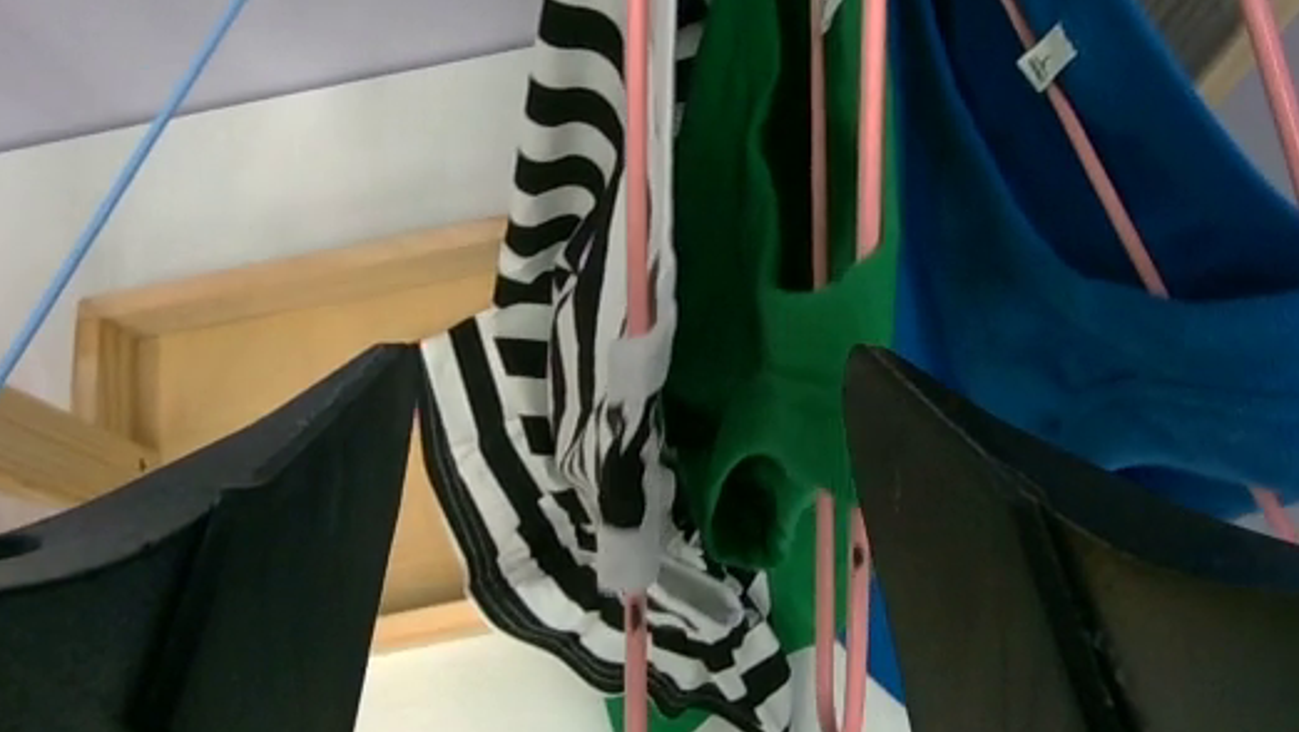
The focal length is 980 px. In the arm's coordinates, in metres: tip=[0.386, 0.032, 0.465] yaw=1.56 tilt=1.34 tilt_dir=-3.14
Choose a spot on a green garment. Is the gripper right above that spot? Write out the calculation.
Green garment: at (757, 441)
Where the gripper would land: (646, 458)
Error right in the image ~ 0.026 m
Error up in the image ~ 0.019 m
Image right, in the arm's axes = (cos(yaw), sin(yaw)) = (cos(1.56), sin(1.56)) = (0.011, 1.000)
Image up, in the arm's axes = (-sin(yaw), cos(yaw)) = (-1.000, 0.011)
Move = error right * image right + error up * image up = 0.026 * (0.011, 1.000) + 0.019 * (-1.000, 0.011) = (-0.019, 0.026) m
New position = tip + move = (0.386, 0.032) + (-0.019, 0.026) = (0.367, 0.058) m
Distance to move = sqrt((-0.019)**2 + 0.026**2) = 0.032 m
Lined up (within 0.02 m)? 0.032 >= 0.02, so no
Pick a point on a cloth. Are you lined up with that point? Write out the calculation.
Cloth: at (558, 534)
Where the gripper would land: (646, 458)
Error right in the image ~ -0.070 m
Error up in the image ~ 0.050 m (measured parallel to the ground, though from here the point appears below the landing spot)
Image right, in the arm's axes = (cos(yaw), sin(yaw)) = (cos(1.56), sin(1.56)) = (0.011, 1.000)
Image up, in the arm's axes = (-sin(yaw), cos(yaw)) = (-1.000, 0.011)
Move = error right * image right + error up * image up = -0.070 * (0.011, 1.000) + 0.050 * (-1.000, 0.011) = (-0.051, -0.069) m
New position = tip + move = (0.386, 0.032) + (-0.051, -0.069) = (0.335, -0.037) m
Distance to move = sqrt((-0.051)**2 + (-0.069)**2) = 0.086 m
Lined up (within 0.02 m)? 0.086 >= 0.02, so no
